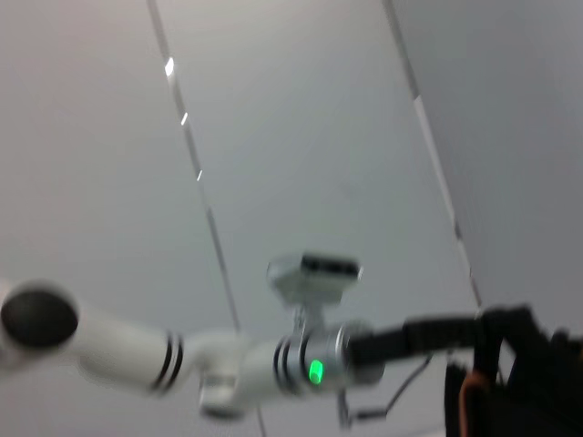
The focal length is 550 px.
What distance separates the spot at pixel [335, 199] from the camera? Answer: about 941 mm
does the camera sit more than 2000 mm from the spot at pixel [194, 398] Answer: no
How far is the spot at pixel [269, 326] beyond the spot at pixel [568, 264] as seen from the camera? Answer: about 149 mm
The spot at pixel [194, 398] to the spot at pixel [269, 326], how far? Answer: about 159 mm
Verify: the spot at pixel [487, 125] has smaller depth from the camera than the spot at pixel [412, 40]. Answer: yes
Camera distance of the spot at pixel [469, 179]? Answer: about 913 mm
